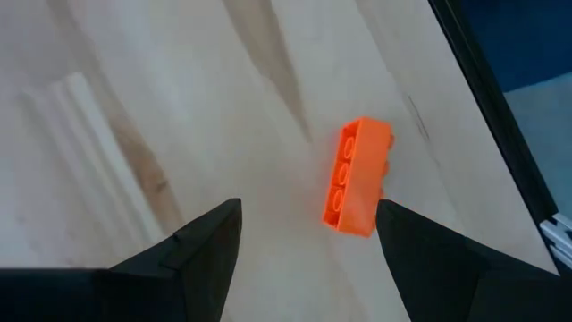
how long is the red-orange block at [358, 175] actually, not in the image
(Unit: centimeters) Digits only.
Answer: 6.2
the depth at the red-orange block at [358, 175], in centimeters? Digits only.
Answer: 15.3
